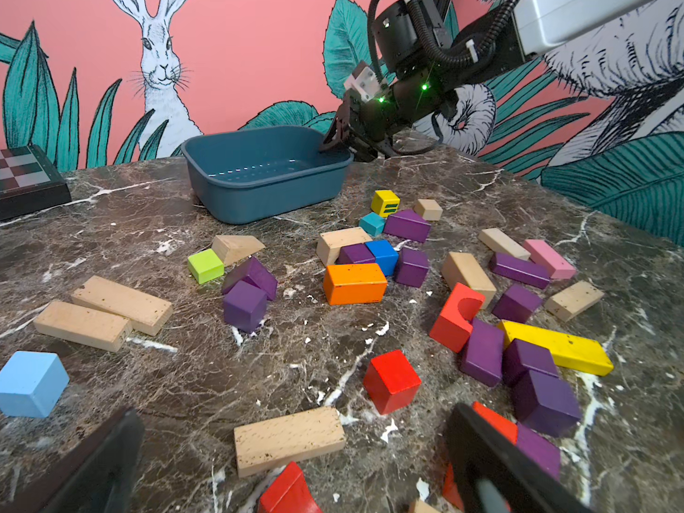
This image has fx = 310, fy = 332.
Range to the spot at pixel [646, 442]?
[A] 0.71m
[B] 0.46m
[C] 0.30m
[C] 0.30m
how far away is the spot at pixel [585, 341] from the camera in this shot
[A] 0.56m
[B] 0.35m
[B] 0.35m
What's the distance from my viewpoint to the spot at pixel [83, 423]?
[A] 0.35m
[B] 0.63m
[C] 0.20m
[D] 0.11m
[C] 0.20m
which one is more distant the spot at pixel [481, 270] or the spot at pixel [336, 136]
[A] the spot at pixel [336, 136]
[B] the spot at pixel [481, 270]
[A] the spot at pixel [336, 136]
